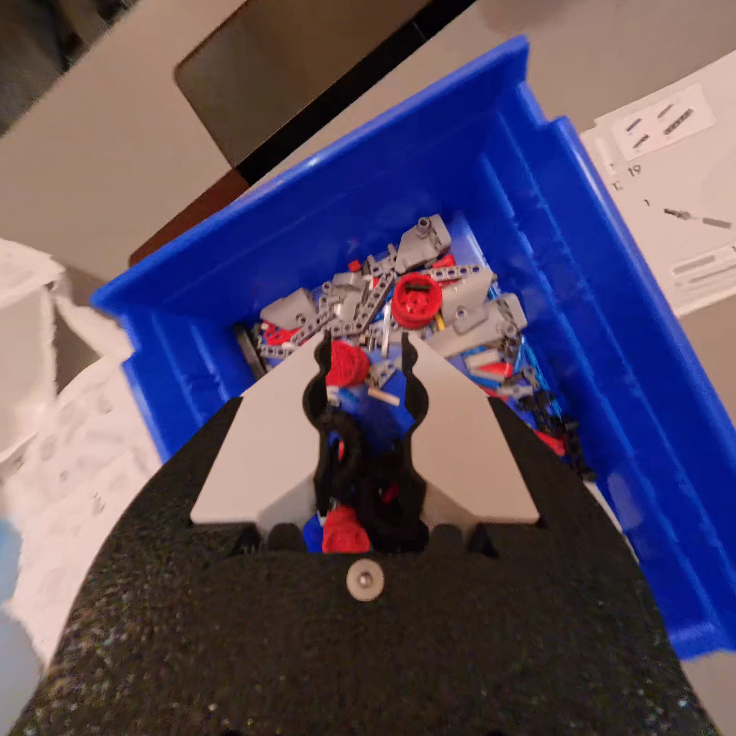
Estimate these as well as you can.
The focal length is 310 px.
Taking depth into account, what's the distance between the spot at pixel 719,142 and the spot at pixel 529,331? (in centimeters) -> Best guess: 16.1 centimeters.
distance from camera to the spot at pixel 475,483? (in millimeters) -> Roughly 70 millimeters.
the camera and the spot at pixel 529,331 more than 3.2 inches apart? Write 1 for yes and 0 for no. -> 1
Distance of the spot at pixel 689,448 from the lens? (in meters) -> Its depth is about 0.125 meters.
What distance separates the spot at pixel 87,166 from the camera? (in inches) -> Roughly 10.2 inches.
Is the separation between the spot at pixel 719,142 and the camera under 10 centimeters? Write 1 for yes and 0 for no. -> 0
